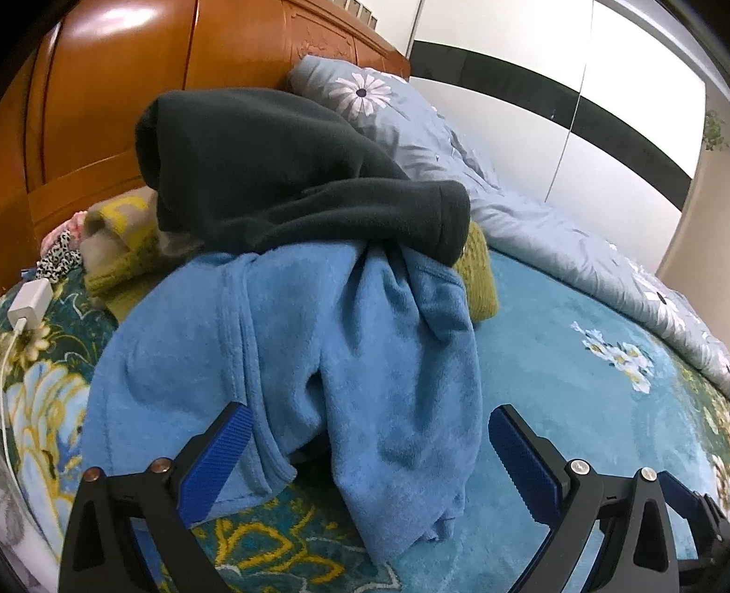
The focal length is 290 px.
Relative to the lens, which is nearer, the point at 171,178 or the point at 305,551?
the point at 305,551

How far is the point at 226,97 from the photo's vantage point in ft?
0.528

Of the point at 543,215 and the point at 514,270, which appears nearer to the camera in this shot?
the point at 514,270

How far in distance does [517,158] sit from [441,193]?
1670 millimetres

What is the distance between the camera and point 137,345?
11.9 centimetres

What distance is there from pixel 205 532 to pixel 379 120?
0.610 metres

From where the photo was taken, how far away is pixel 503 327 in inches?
10.80

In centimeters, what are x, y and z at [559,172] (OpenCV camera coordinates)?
(114.0, -76.6, 130.6)

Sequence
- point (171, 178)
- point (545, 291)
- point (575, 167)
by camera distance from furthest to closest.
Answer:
point (575, 167) → point (545, 291) → point (171, 178)

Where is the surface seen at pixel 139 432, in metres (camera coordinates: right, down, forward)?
(-0.110, 0.063, 0.096)

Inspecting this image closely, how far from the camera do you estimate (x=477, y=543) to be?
95 mm

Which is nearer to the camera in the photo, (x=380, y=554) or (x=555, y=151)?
(x=380, y=554)

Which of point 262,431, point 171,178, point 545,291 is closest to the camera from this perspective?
point 262,431

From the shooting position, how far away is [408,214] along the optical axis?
0.155m

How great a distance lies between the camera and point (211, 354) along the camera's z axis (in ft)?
0.397

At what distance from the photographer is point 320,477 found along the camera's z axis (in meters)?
0.118

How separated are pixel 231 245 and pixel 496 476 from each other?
0.744ft

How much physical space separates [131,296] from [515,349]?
0.360m

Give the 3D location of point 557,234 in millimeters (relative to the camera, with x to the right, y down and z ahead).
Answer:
(420, -145, 521)

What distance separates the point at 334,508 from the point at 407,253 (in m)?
0.137

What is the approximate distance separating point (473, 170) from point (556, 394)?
73.7cm

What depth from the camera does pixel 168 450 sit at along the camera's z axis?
95 millimetres

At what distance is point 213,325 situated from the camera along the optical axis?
12.5cm
